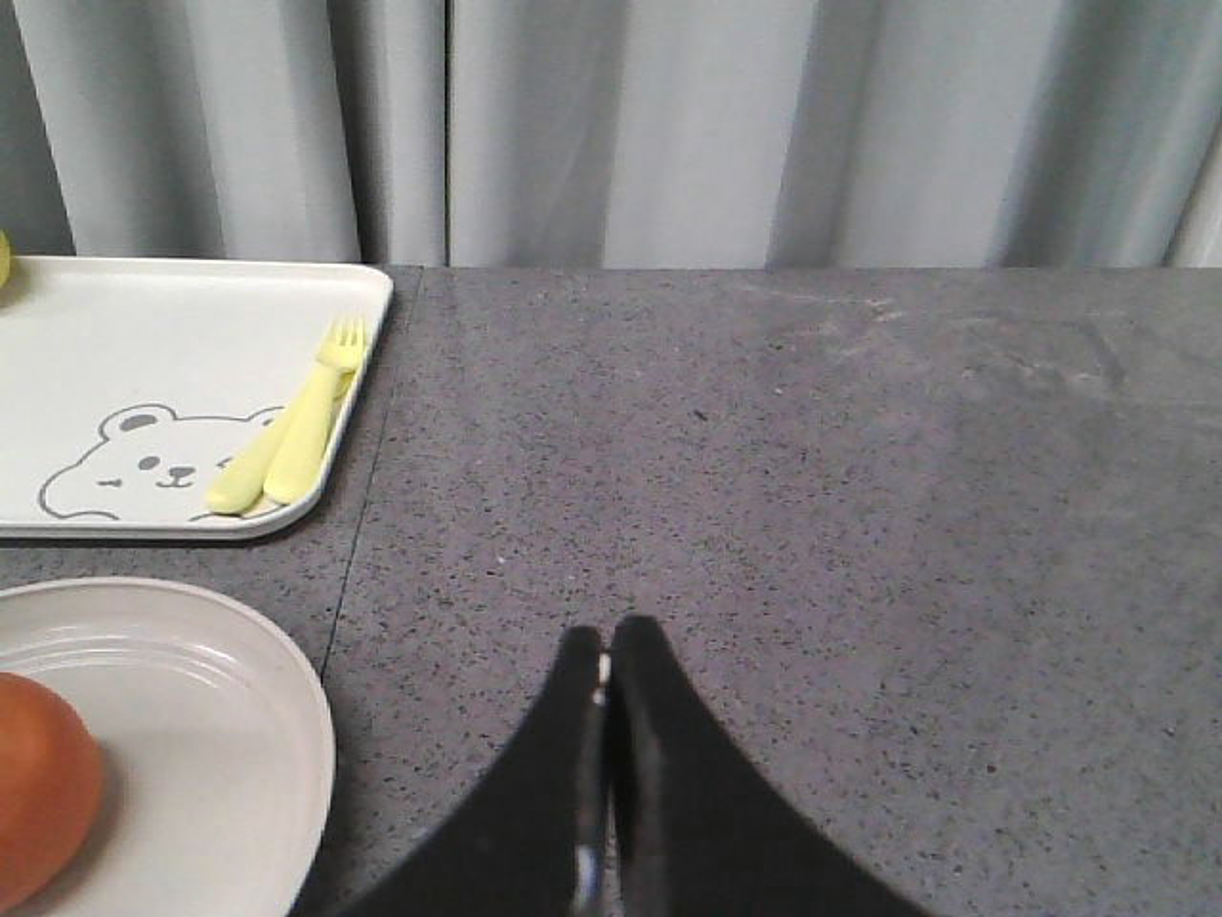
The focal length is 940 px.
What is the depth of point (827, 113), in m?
0.63
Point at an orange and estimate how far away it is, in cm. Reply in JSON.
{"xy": [48, 753], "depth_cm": 26.8}
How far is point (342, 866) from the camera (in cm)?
29.6
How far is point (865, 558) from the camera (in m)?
0.42
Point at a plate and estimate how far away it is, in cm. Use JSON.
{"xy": [205, 711], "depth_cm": 33.7}
